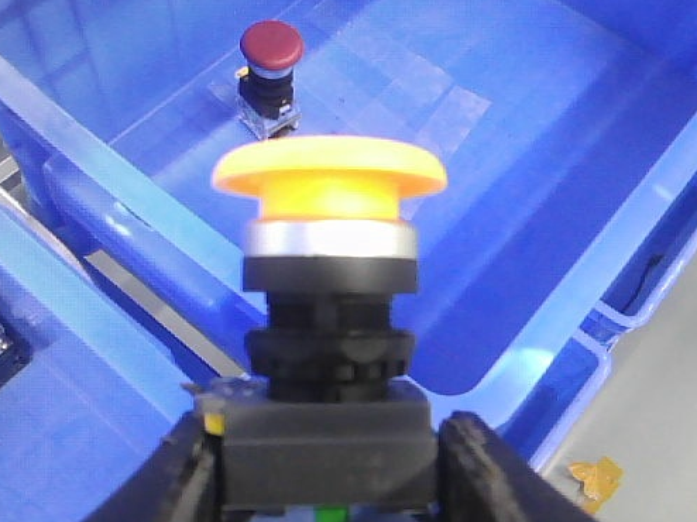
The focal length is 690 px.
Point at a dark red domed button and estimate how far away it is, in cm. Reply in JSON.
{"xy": [273, 43], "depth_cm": 42.3}
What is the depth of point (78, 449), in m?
0.385
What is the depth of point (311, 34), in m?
0.533
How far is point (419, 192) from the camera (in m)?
0.100
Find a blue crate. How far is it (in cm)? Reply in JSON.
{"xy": [570, 110], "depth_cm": 51.6}
